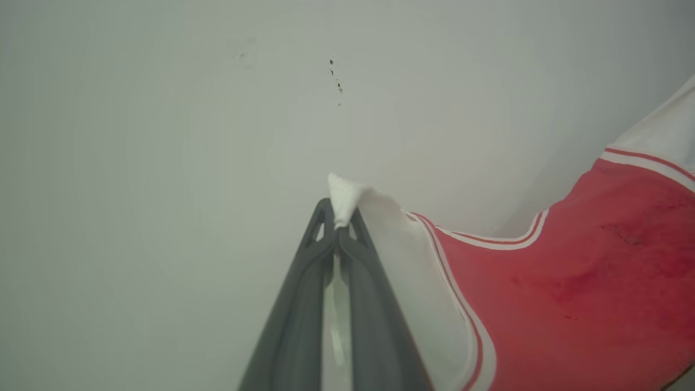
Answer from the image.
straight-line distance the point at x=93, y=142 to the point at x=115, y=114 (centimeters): 4
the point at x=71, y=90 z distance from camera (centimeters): 29
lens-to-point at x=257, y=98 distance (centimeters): 35
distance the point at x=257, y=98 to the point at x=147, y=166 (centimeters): 16
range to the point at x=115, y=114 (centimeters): 31
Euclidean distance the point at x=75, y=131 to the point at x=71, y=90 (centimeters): 5
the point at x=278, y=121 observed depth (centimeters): 36
